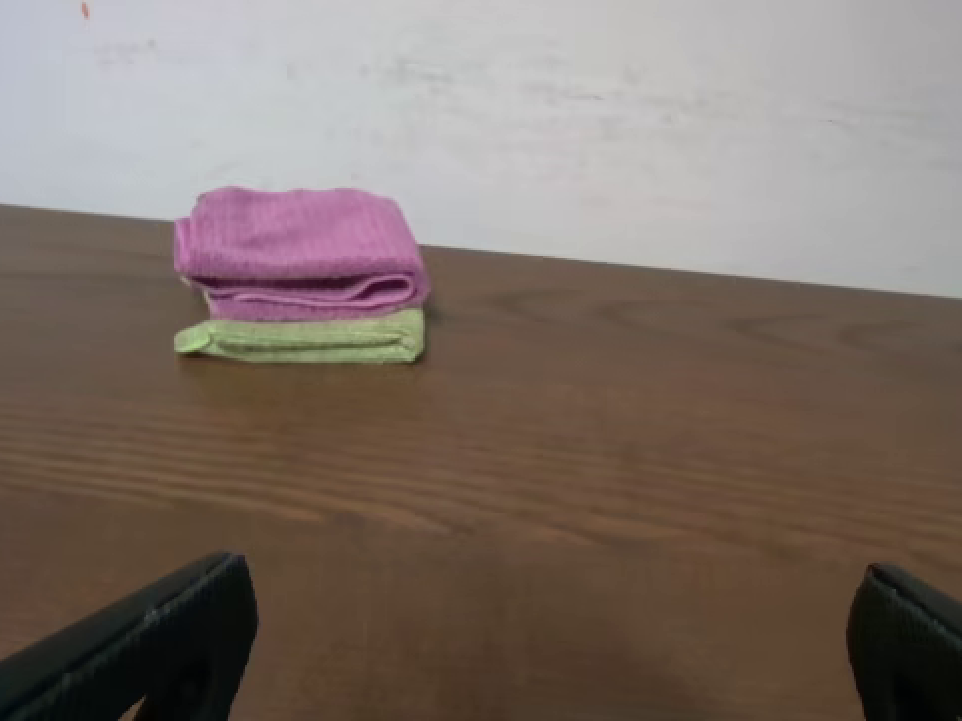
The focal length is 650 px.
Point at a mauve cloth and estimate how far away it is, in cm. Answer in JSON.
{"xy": [299, 253], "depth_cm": 42.3}
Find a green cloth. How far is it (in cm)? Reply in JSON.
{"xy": [371, 339], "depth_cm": 42.8}
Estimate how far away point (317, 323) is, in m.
0.432
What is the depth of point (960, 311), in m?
0.609
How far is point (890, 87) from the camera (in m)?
0.552
